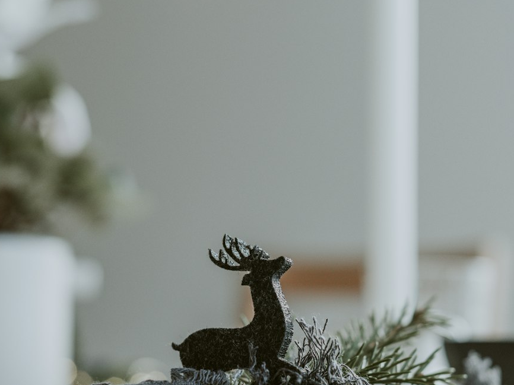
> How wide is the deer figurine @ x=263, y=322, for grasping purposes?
Approximately 0.050 meters
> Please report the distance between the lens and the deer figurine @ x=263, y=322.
Approximately 0.542 meters
